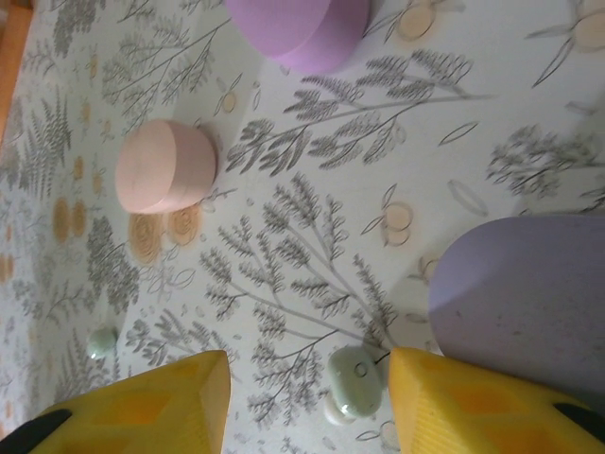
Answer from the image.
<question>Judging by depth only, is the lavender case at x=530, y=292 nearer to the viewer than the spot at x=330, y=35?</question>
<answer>Yes.</answer>
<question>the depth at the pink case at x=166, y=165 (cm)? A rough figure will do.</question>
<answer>About 16cm.</answer>
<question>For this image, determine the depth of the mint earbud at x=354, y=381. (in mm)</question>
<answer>About 112mm.</answer>
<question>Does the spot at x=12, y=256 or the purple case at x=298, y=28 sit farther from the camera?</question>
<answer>The spot at x=12, y=256.</answer>
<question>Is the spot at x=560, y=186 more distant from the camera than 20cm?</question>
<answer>No.</answer>
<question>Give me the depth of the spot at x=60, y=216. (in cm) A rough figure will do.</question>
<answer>About 31cm.</answer>
